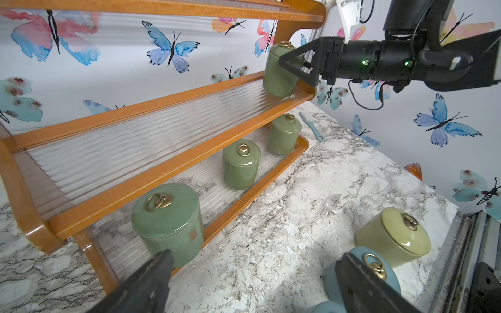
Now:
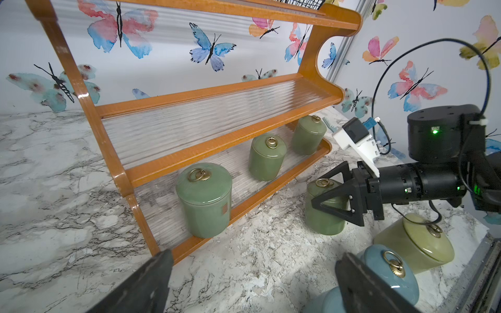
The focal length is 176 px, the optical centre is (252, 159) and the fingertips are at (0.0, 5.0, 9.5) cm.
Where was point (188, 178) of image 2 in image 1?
[145, 207]
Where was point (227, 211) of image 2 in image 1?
[197, 235]
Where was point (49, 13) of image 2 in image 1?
out of view
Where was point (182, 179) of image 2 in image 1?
[139, 209]
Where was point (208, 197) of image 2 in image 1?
[171, 225]
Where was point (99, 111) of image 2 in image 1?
[15, 142]
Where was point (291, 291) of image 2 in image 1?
[275, 308]
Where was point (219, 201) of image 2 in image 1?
[186, 228]
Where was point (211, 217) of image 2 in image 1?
[179, 246]
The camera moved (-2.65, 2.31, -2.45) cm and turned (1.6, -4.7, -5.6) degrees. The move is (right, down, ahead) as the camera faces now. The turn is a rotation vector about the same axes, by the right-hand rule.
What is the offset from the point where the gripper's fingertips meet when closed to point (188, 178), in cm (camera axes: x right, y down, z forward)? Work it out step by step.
In image 1: (145, 207)
Lens distortion: small
Corrected for the turn = (145, 207) rotated by (-1.6, 4.7, 5.6) degrees = (159, 200)
Shift in x = 159 - 188 = -29 px
Pixels from centre = 159 - 252 = -93 px
Depth = (focal length * move right - pixels from centre * move ahead) / shift = (176 * (-2.65) - (-93) * (-2.45)) / (-29) = (-466.4 - 227.85) / (-29) = -694.25 / (-29) = 23.9 cm
Right of the camera ≈ -8.8 cm
Down from the camera ≈ 2.4 cm
From the fingertips = (right, down, depth) - fingertips = (-8.8, 2.4, 23.9) - (0.0, 5.0, 9.5) = (-8.8, -2.6, 14.4) cm
Between the fingers? no
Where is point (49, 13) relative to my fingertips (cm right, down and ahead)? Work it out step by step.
In image 1: out of view, so can't triangulate
Estimated depth ≈ 11.7 cm
Right of the camera ≈ -13.5 cm
Down from the camera ≈ -9.1 cm
From the fingertips = (right, down, depth) - fingertips = (-13.5, -9.1, 11.7) - (0.0, 5.0, 9.5) = (-13.5, -14.1, 2.2) cm
Between the fingers? no
